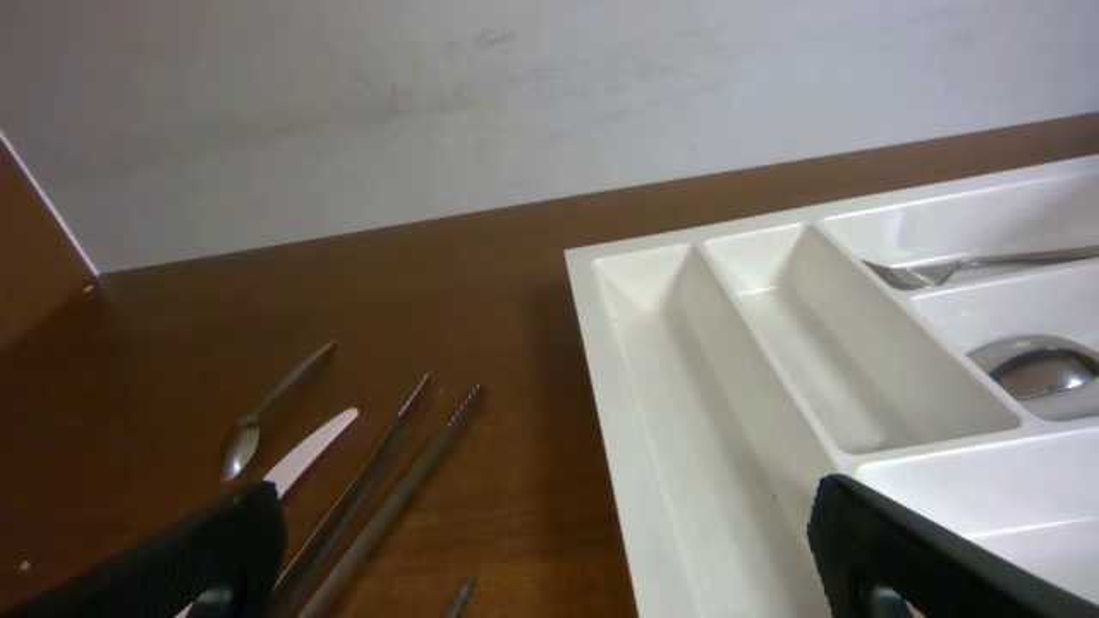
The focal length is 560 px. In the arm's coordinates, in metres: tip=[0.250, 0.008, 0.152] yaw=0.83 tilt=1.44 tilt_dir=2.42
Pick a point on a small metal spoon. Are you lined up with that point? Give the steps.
Small metal spoon: pixel (1039, 366)
Where the gripper would land if lowered straight down: below the picture
Gap right in the picture ≈ 0.249 m
Gap up in the picture ≈ 0.177 m
Picture right, in the arm's axes = (cos(yaw), sin(yaw)) = (cos(0.83), sin(0.83)) = (0.675, 0.738)
Picture up, in the arm's axes = (-sin(yaw), cos(yaw)) = (-0.738, 0.675)
Move = gap right × picture right + gap up × picture up = 0.249 × (0.675, 0.738) + 0.177 × (-0.738, 0.675) = (0.037, 0.303) m
Target = tip + move = (0.250, 0.008) + (0.037, 0.303) = (0.287, 0.311) m
Length of the move = √(0.037² + 0.303²) = 0.305 m
Lined up (within 0.02 m)? 0.305 ≥ 0.02, so no
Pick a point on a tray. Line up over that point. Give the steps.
Tray: pixel (752, 383)
Where the gripper would land if lowered straight down: below the picture
Gap right in the picture ≈ 0.093 m
Gap up in the picture ≈ 0.180 m
Picture right, in the arm's axes = (cos(yaw), sin(yaw)) = (cos(0.83), sin(0.83)) = (0.675, 0.738)
Picture up, in the arm's axes = (-sin(yaw), cos(yaw)) = (-0.738, 0.675)
Move = gap right × picture right + gap up × picture up = 0.093 × (0.675, 0.738) + 0.180 × (-0.738, 0.675) = (-0.070, 0.190) m
Target = tip + move = (0.250, 0.008) + (-0.070, 0.190) = (0.180, 0.198) m
Length of the move = √((-0.070)² + 0.190²) = 0.202 m
Lined up before moving (within 0.02 m)? 0.202 ≥ 0.02, so no
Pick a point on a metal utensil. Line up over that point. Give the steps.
Metal utensil: pixel (242, 440)
Where the gripper would land if lowered straight down: below the picture
Gap right in the picture ≈ -0.226 m
Gap up in the picture ≈ 0.193 m
Picture right, in the arm's axes = (cos(yaw), sin(yaw)) = (cos(0.83), sin(0.83)) = (0.675, 0.738)
Picture up, in the arm's axes = (-sin(yaw), cos(yaw)) = (-0.738, 0.675)
Move = gap right × picture right + gap up × picture up = -0.226 × (0.675, 0.738) + 0.193 × (-0.738, 0.675) = (-0.295, -0.037) m
Target = tip + move = (0.250, 0.008) + (-0.295, -0.037) = (-0.045, -0.029) m
Length of the move = √((-0.295)² + (-0.037)²) = 0.297 m
Lined up before moving (within 0.02 m)? 0.297 ≥ 0.02, so no
